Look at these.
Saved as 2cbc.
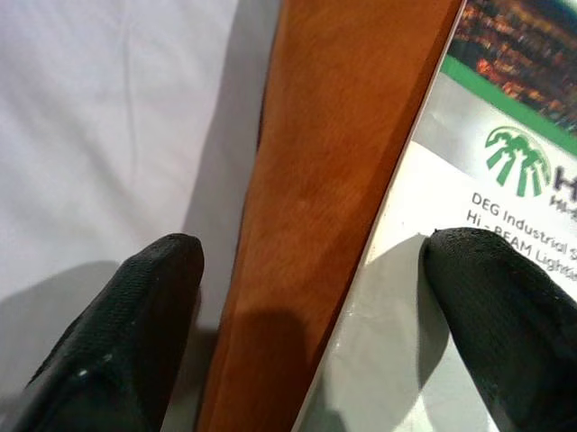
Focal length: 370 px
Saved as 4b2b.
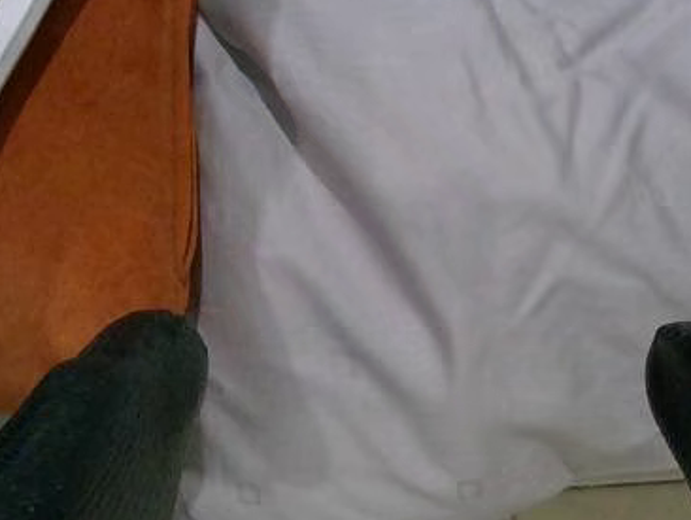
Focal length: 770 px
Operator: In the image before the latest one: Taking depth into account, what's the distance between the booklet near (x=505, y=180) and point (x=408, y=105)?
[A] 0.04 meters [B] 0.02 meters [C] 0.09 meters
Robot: A
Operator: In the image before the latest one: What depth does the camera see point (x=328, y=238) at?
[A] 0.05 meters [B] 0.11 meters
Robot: B
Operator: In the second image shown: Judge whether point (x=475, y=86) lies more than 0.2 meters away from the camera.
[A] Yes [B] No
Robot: A
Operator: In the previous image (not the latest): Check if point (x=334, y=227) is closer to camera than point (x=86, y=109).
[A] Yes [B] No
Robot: A
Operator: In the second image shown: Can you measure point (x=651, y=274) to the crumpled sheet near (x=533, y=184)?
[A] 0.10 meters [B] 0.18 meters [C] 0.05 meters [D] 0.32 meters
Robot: C
